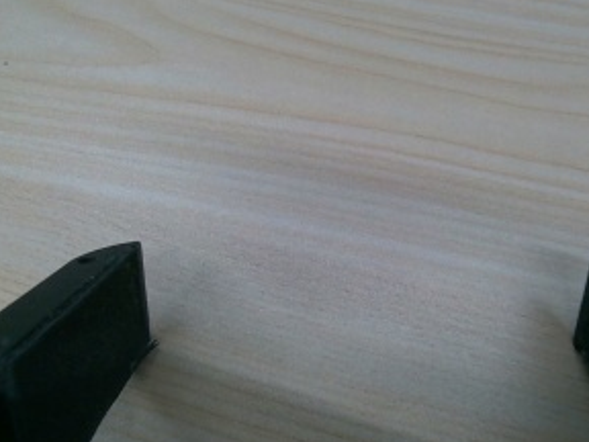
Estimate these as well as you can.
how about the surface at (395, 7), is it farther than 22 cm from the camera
No.
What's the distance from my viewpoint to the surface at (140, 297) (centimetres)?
Its depth is about 8.0 cm.
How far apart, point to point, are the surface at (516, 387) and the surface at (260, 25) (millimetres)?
126 mm
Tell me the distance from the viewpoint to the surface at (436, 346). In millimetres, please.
Depth: 99 mm.
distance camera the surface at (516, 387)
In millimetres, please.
Estimated at 94 mm.
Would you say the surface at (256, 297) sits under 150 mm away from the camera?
Yes.
